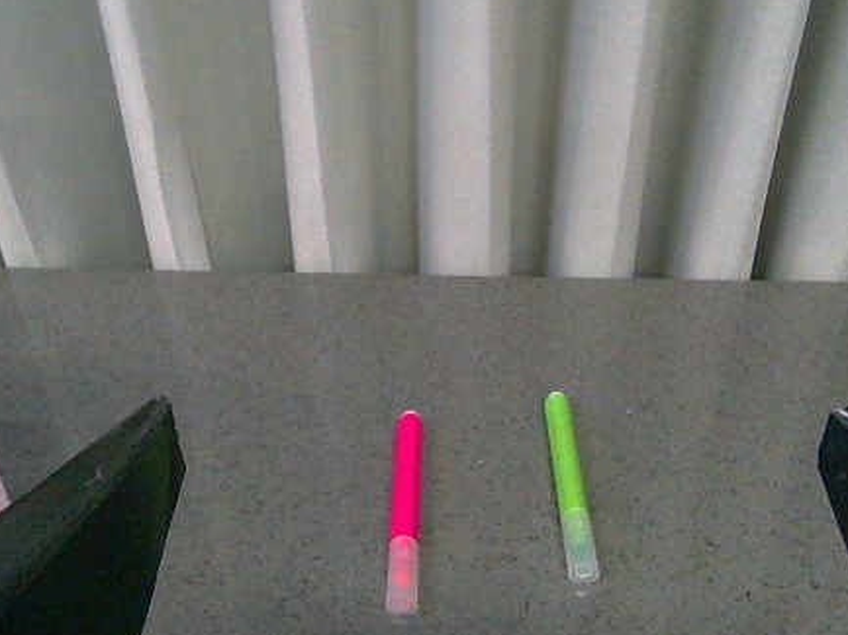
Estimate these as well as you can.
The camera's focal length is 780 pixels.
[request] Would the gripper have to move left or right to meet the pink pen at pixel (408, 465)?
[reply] The lateral correction needed for the pink pen at pixel (408, 465) is to the left.
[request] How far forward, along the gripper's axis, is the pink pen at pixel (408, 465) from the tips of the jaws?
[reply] Along the gripper's pointing direction, the pink pen at pixel (408, 465) lies ahead of the fingertips by 249 mm.
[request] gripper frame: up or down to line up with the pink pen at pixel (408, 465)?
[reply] In the gripper frame, the vertical direction toward the pink pen at pixel (408, 465) is down.
